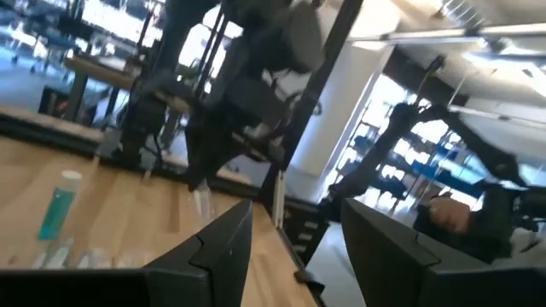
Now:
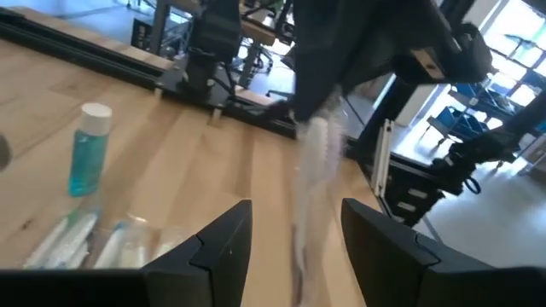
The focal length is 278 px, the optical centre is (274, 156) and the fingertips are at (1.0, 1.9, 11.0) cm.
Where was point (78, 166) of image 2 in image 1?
[50, 216]
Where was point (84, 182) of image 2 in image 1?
[53, 229]
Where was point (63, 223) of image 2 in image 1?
[43, 256]
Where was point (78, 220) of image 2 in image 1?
[55, 252]
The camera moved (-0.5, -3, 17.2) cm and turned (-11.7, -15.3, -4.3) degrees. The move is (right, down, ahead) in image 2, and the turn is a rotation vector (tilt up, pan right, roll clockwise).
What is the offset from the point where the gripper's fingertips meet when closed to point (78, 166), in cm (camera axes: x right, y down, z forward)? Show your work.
Match in image 1: (50, 216)
Lens distortion: small
Without the rotation = (50, 216) rotated by (11.7, 15.3, 4.3) degrees = (154, 142)
Shift in x = 154 - 78 = 76 px
Pixels from centre = 154 - 274 = -120 px
Depth = (focal length * move right - pixels from centre * move ahead) / shift = (278 * (-0.5) - (-120) * 17.2) / 76 = (-139 - (-2064)) / 76 = 1925 / 76 = 25.3 cm
Right of the camera: about -18.1 cm
Down from the camera: about 1.0 cm
From the fingertips = (right, down, depth) - fingertips = (-18.1, 1.0, 25.3) - (1.0, 1.9, 11.0) = (-19.1, -0.9, 14.3) cm
If I closed now, would that point be between the fingertips? no
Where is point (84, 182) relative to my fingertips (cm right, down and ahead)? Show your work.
Match in image 1: (53, 229)
Lens distortion: small
Without the rotation = (53, 229) rotated by (11.7, 15.3, 4.3) degrees = (157, 153)
Shift in x = 157 - 84 = 73 px
Pixels from centre = 157 - 274 = -117 px
Depth = (focal length * move right - pixels from centre * move ahead) / shift = (278 * (-0.5) - (-117) * 17.2) / 73 = (-139 - (-2012.4)) / 73 = 1873.4 / 73 = 25.7 cm
Right of the camera: about -17.8 cm
Down from the camera: about 2.5 cm
From the fingertips = (right, down, depth) - fingertips = (-17.8, 2.5, 25.7) - (1.0, 1.9, 11.0) = (-18.8, 0.6, 14.7) cm
If I closed now, would that point be between the fingertips? no
